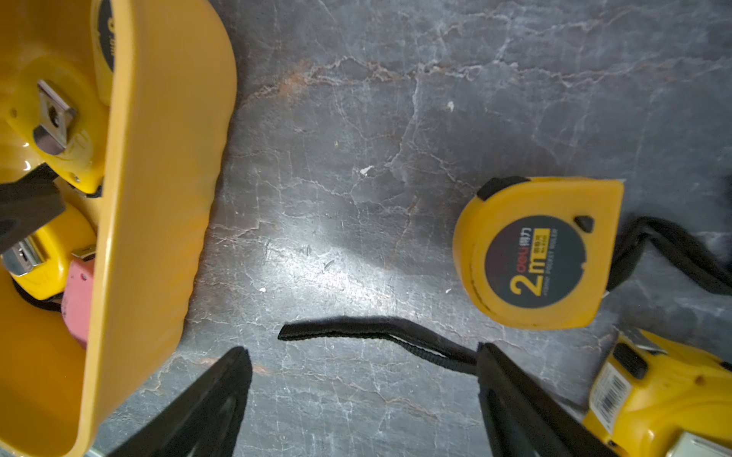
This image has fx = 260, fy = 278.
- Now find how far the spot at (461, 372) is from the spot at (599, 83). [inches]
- ~5.5 in
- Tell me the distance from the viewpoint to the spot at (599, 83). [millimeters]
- ~105 mm
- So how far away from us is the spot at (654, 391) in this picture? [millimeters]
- ~102 mm
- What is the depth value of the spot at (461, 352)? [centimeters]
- ~14.3 cm
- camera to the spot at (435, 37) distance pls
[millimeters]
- ~113 mm
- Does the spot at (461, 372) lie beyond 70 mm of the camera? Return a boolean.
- true
